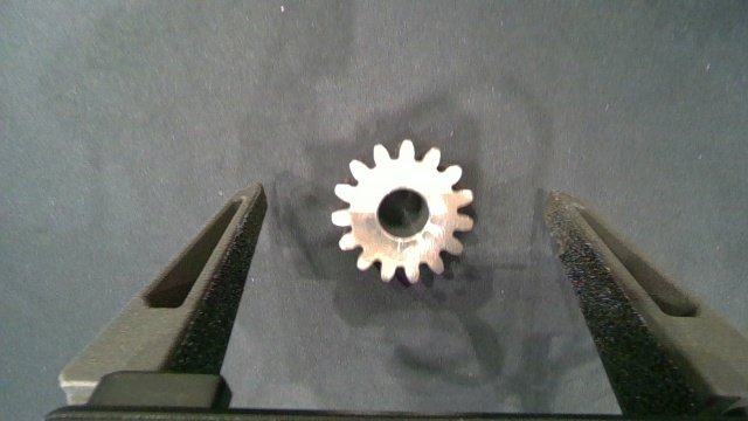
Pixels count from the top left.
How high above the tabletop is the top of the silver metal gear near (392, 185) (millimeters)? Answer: Roughly 26 mm.
